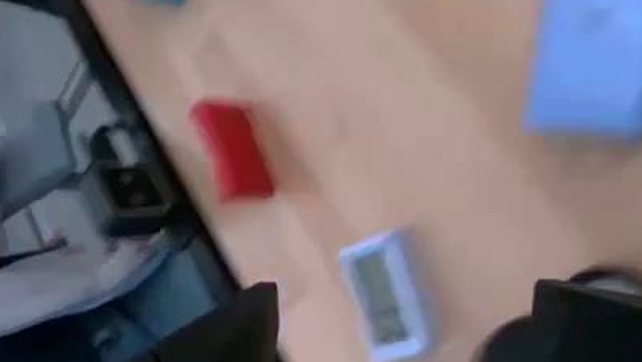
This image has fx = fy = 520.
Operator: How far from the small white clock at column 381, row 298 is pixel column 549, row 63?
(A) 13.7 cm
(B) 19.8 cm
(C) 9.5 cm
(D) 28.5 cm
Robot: (A) 13.7 cm
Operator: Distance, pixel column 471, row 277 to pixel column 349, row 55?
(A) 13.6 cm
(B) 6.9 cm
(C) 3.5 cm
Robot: (A) 13.6 cm
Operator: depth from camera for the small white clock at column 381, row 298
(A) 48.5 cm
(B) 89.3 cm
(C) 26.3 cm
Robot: (C) 26.3 cm
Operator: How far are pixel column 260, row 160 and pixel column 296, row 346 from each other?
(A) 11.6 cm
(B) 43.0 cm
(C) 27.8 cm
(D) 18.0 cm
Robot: (A) 11.6 cm
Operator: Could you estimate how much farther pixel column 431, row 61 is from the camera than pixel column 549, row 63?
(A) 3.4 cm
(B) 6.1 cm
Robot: (B) 6.1 cm
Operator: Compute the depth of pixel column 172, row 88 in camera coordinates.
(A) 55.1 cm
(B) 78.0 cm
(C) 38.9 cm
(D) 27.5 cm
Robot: (C) 38.9 cm
